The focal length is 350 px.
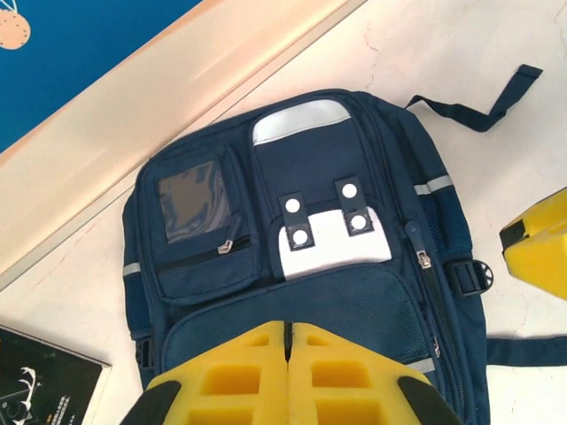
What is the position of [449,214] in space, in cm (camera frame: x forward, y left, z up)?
(33.8, -16.1, -0.3)

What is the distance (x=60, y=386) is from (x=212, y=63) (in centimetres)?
44.1

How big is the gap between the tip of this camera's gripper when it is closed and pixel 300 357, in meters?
0.023

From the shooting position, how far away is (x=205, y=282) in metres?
0.354

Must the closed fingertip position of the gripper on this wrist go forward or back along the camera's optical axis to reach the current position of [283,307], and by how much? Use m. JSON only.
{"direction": "forward", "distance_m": 0.230}

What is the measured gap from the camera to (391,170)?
0.352m

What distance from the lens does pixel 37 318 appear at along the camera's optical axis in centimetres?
44.6

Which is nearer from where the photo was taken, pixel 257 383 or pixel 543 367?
pixel 257 383

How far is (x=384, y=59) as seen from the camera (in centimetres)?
48.3

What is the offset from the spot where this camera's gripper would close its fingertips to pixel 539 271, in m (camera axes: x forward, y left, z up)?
(0.068, -0.118, 0.007)

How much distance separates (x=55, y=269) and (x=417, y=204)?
0.466m

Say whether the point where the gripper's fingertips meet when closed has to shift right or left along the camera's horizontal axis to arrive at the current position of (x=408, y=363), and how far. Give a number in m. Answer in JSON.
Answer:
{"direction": "right", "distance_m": 0.103}

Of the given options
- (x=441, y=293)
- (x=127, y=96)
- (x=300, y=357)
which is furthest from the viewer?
(x=127, y=96)

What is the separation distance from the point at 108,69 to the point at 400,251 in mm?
379

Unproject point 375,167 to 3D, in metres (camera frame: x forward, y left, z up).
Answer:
(0.356, -0.093, 0.045)

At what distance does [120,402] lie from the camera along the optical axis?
386 mm

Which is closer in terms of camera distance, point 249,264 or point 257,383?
point 257,383

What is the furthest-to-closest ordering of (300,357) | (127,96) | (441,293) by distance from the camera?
(127,96) → (441,293) → (300,357)

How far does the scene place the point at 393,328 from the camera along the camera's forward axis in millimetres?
304

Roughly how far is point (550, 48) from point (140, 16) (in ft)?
1.632

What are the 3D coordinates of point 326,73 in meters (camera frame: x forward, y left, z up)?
(0.496, -0.061, 0.198)

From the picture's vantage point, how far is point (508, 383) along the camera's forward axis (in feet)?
1.051

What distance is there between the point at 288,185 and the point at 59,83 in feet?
0.895

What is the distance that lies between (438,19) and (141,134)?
0.448 m

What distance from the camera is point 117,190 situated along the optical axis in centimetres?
49.8

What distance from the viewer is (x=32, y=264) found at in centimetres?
48.5
